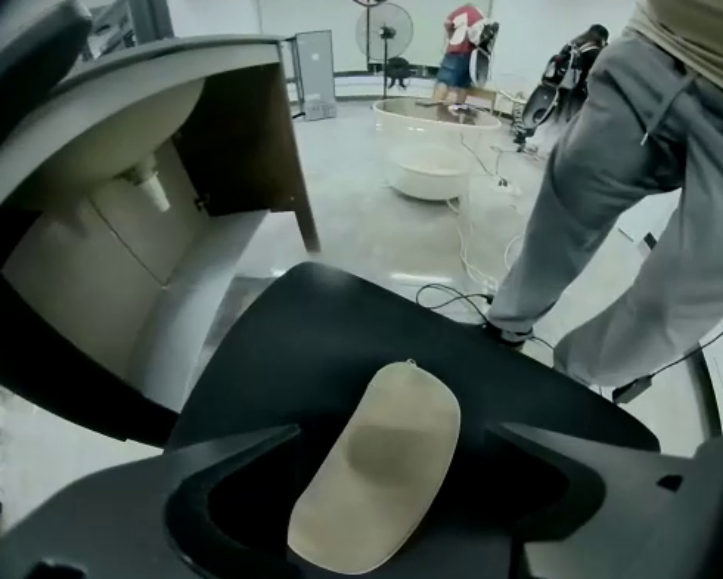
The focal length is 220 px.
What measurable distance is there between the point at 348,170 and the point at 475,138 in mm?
861

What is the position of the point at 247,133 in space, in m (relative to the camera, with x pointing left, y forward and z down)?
(0.369, 0.617, -0.492)

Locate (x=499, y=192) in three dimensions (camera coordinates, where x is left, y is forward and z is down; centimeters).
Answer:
(-81.3, 115.9, -61.4)

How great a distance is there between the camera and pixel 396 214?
3.496ft

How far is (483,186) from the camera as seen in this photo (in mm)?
1200

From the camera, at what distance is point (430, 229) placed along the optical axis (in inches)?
38.48

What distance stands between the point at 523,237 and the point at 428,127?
67.4cm

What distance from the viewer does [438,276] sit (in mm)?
814

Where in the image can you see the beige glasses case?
(378, 466)

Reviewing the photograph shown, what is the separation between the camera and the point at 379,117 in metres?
0.842

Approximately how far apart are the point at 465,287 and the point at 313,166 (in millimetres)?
1369

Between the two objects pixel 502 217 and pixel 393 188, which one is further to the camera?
pixel 393 188

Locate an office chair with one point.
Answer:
(294, 365)

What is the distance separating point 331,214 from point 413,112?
2.230ft

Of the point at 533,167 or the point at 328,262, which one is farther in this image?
the point at 533,167

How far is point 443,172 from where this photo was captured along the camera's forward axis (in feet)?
3.095

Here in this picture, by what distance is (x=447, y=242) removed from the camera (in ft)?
3.011

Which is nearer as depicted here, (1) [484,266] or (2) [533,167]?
(1) [484,266]

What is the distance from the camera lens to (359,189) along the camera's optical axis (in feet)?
4.084
